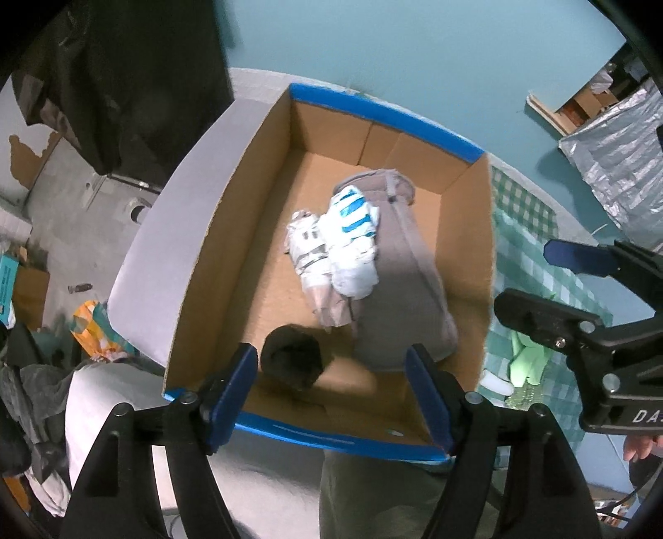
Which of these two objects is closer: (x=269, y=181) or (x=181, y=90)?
(x=269, y=181)

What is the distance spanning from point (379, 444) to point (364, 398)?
0.308 ft

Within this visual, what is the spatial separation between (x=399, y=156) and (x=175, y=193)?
0.29m

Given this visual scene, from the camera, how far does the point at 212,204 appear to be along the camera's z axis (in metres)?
0.28

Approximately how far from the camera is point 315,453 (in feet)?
1.92

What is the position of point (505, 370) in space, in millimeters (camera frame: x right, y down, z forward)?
(254, 132, 286)

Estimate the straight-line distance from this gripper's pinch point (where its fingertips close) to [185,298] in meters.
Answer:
0.10

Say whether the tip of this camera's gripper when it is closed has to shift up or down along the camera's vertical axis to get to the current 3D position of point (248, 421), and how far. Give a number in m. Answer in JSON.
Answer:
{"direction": "down", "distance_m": 0.062}

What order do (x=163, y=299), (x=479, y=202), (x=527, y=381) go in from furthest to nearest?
(x=527, y=381) > (x=163, y=299) > (x=479, y=202)

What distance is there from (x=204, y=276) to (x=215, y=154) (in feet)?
0.70

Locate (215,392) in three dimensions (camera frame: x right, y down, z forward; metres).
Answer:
(-0.040, 0.039, 0.075)

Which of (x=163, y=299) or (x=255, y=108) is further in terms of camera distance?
(x=255, y=108)

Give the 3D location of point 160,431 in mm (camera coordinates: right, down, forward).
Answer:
(-55, 50, 58)

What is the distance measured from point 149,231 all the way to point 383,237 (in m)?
0.28

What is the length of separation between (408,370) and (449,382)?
0.03 meters

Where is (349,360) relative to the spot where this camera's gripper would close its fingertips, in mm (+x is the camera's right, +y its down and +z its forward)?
(21, 53, 133)

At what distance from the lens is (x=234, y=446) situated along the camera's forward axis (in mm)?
518

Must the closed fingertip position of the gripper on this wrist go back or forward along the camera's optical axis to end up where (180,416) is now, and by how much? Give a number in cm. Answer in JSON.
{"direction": "back", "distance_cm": 6.9}

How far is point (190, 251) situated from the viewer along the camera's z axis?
264 millimetres

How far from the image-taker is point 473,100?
55.1 cm

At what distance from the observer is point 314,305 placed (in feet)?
0.75

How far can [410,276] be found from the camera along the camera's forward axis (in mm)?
237

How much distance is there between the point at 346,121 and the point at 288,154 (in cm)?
9.6

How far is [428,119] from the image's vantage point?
0.71 metres

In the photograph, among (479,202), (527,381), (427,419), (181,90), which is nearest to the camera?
(427,419)

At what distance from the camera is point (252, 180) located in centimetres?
22.0
